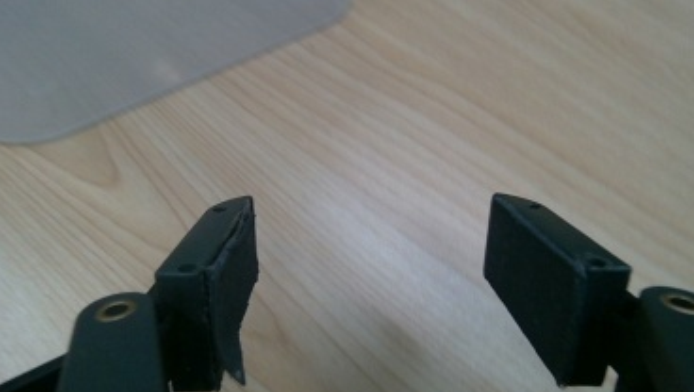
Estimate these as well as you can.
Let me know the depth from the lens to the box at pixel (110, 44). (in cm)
Roughly 17.2 centimetres.
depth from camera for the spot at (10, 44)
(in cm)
I'd say 16.4 centimetres.
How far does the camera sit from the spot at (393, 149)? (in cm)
That's 16.6 centimetres.
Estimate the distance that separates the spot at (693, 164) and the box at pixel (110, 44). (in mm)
Roughly 263 millimetres.
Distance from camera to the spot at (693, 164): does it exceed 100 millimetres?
Yes
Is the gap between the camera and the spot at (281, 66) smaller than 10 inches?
Yes
